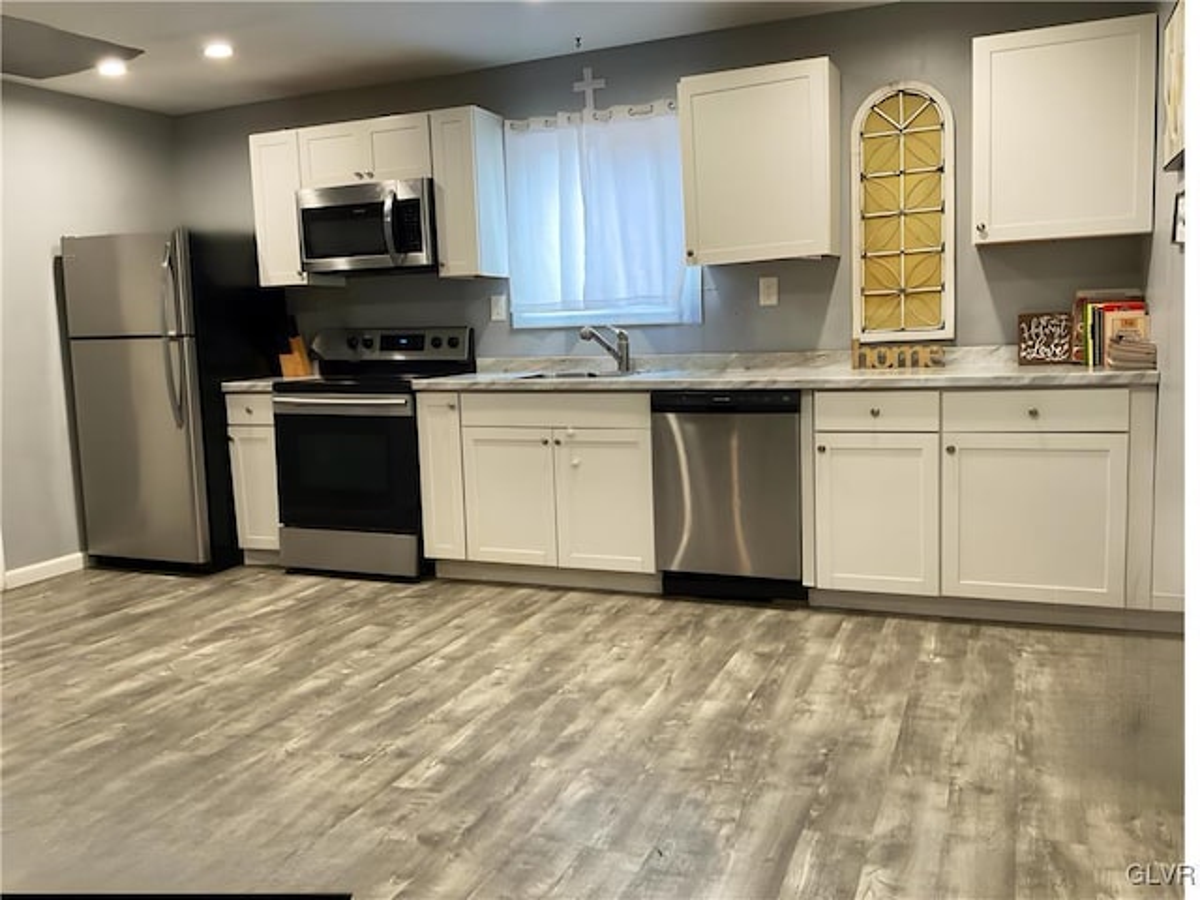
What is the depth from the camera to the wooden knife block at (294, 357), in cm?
513.3
